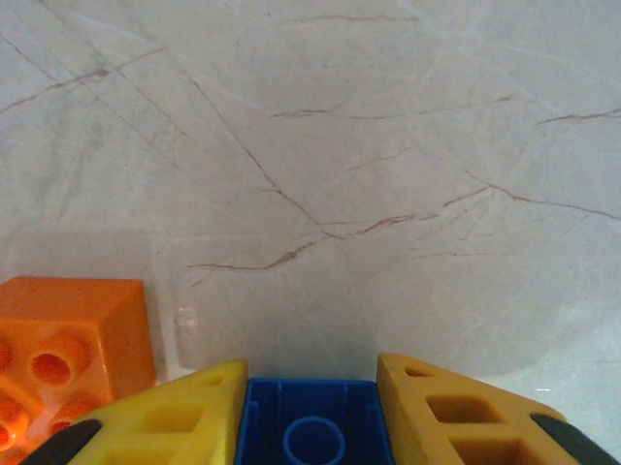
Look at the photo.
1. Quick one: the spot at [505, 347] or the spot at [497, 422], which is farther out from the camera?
the spot at [505, 347]
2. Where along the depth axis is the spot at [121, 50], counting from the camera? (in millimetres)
approx. 74 mm
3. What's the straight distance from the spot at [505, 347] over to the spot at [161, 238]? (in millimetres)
approx. 86 mm
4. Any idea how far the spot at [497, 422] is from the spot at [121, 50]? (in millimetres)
approx. 98 mm
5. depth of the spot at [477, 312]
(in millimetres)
approx. 89 mm
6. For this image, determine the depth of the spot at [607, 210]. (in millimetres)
approx. 80 mm
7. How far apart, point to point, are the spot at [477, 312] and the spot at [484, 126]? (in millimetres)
approx. 43 mm
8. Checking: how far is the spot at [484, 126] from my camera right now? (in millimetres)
approx. 76 mm
